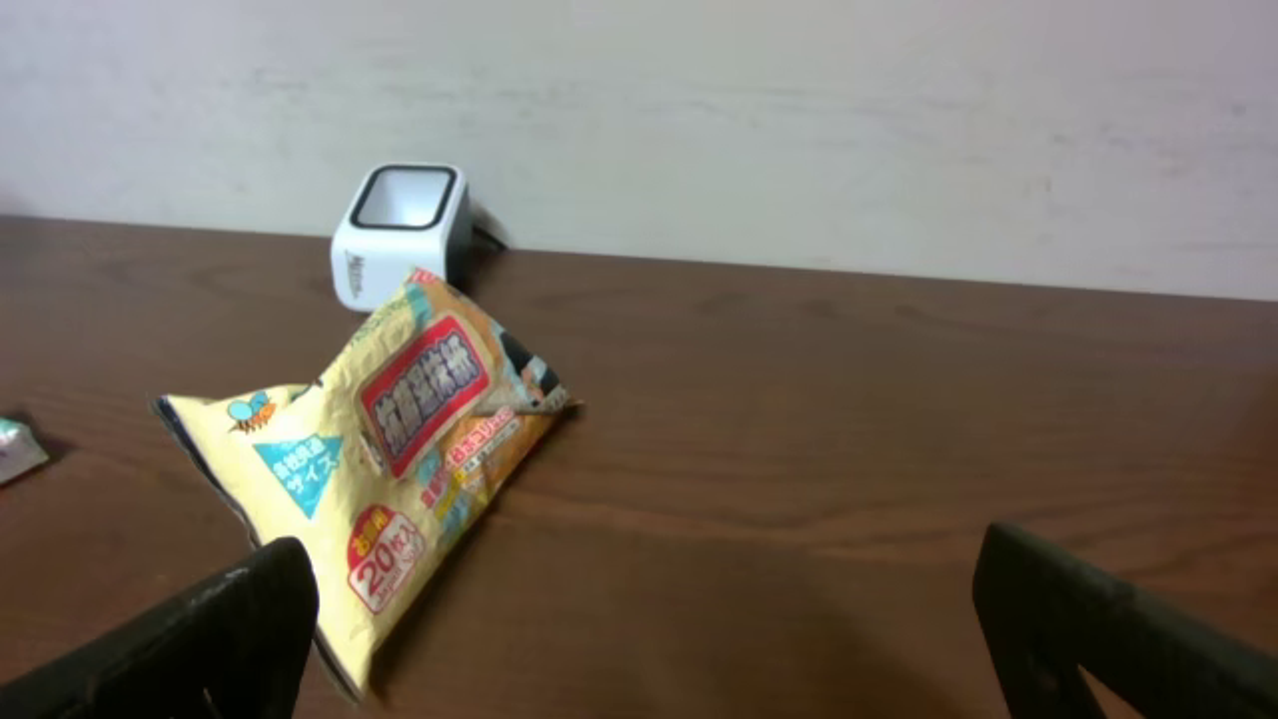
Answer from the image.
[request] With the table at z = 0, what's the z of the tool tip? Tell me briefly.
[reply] I'd estimate 16.3 centimeters.
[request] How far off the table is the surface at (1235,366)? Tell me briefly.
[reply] It's 0.0 centimeters up.
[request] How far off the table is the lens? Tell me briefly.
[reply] It's 24.3 centimeters up.
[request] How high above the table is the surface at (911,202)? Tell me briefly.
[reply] It's 6.6 centimeters up.
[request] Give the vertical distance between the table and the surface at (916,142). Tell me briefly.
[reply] Its height is 11.8 centimeters.
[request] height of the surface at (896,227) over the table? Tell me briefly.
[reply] It's 4.2 centimeters up.
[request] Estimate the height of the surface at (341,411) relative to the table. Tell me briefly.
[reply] Its height is 9.6 centimeters.
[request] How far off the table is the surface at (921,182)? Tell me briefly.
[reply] It's 8.4 centimeters up.
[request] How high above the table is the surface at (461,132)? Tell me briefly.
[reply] It's 10.8 centimeters up.
